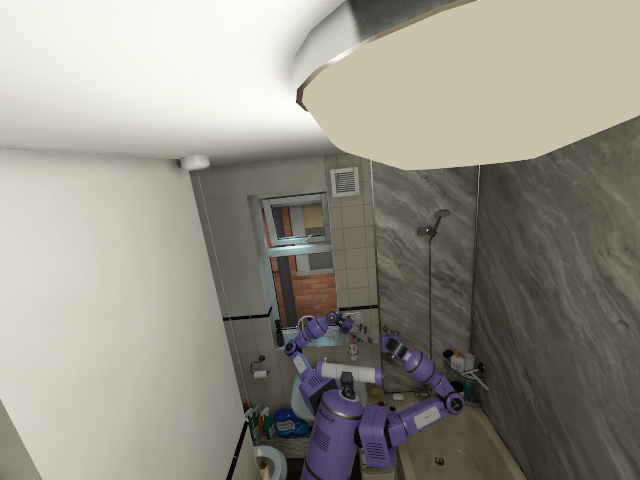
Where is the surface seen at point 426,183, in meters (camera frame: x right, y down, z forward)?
(0.700, -0.372, 1.743)

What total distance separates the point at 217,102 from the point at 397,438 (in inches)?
55.76

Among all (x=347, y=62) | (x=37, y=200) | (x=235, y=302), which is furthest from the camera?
(x=235, y=302)

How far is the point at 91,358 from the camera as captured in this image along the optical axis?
48.7cm

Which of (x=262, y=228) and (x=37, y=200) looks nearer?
(x=37, y=200)

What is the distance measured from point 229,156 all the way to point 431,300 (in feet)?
5.595

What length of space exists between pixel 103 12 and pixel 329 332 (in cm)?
225.5

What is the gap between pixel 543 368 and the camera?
1.323 m

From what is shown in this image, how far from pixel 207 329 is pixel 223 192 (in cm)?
111.2

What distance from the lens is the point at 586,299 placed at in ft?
3.468

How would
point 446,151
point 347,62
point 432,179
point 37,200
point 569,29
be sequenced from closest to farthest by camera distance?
1. point 569,29
2. point 347,62
3. point 446,151
4. point 37,200
5. point 432,179

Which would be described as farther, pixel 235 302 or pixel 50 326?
pixel 235 302

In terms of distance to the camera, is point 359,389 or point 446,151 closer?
point 446,151

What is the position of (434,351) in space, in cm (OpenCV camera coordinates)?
(89.8, 87.5, 207.9)

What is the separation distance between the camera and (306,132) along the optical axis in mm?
558

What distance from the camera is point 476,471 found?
1.921 m

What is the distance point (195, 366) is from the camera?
0.821 meters

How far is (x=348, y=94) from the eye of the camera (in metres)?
0.157

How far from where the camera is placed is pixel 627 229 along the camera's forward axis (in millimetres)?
886

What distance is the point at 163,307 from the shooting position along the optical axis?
69.9 cm

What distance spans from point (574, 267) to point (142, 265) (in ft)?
5.088

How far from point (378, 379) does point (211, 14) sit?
4.648 feet

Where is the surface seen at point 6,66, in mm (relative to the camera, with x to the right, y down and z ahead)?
(-180, -100, 152)
